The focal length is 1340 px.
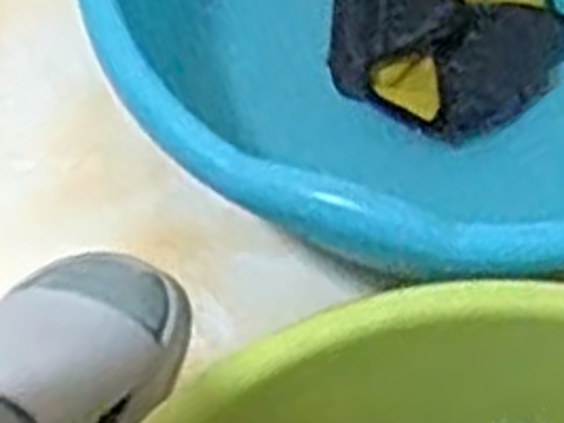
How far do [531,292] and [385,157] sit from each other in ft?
0.71

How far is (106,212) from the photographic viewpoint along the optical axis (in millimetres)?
864

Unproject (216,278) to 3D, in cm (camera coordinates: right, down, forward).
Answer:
(-4.1, 4.2, 83.7)

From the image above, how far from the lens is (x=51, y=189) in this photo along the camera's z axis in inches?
34.44

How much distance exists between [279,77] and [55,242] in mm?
179

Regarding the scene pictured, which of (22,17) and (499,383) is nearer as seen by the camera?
(499,383)

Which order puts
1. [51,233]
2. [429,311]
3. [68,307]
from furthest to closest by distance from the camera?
1. [51,233]
2. [68,307]
3. [429,311]

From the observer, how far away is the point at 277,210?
69.8 cm

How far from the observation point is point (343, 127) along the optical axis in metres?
0.84

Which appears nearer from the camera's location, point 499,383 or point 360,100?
point 499,383

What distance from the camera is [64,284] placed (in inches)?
31.39

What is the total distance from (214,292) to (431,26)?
8.71 inches

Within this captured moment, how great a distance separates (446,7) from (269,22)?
4.57 inches

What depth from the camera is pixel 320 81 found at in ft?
2.82

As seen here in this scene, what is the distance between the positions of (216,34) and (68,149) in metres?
0.13

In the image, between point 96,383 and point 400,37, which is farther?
point 400,37

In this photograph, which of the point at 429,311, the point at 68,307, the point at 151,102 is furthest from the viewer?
the point at 68,307

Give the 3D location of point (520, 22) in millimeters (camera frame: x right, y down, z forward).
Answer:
(156, -123, 875)

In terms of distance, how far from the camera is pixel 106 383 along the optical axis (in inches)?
30.31

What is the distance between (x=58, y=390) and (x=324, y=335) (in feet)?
0.65

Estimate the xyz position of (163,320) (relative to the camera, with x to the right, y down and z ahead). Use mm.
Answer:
(-70, 64, 790)

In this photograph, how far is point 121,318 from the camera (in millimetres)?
784

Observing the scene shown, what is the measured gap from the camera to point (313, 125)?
2.727 ft
